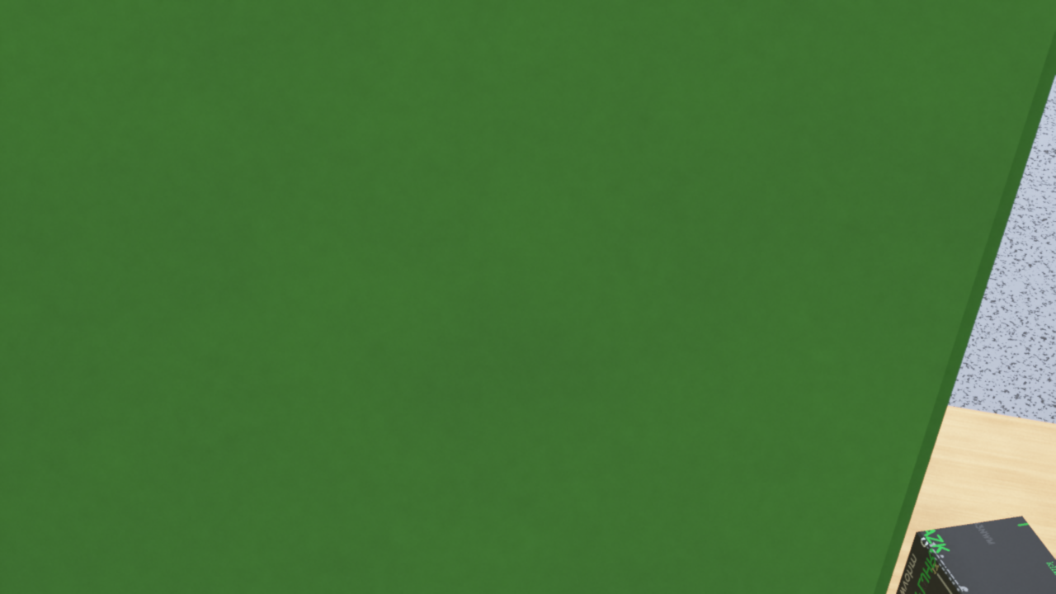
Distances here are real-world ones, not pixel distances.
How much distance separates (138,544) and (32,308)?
0.172ft

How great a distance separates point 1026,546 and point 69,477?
52.9 centimetres

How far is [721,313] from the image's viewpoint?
16.06 inches

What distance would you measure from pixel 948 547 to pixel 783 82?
1.740 feet

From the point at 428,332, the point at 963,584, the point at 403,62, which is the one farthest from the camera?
the point at 963,584

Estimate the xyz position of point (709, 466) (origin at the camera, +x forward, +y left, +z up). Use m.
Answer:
(0.426, -0.031, -0.029)

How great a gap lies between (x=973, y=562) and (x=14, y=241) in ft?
1.778

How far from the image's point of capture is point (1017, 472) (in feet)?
3.337

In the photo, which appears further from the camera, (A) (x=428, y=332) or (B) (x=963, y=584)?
(B) (x=963, y=584)

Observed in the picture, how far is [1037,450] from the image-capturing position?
1.031 metres

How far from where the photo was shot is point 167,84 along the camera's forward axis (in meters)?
0.388

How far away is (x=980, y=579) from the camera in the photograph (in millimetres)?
875

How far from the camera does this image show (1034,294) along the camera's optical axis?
1130mm

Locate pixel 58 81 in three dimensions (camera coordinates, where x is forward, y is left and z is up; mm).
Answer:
(389, 73, 33)

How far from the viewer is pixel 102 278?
16.15 inches

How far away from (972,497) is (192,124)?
658 millimetres

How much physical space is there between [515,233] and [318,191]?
3.2cm

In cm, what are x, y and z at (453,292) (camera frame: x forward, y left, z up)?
(40.8, 1.2, 0.1)

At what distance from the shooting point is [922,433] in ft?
1.377

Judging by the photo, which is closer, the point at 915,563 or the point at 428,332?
the point at 428,332

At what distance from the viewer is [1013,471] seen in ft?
3.337

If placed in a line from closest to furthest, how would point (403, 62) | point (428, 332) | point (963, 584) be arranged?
1. point (403, 62)
2. point (428, 332)
3. point (963, 584)
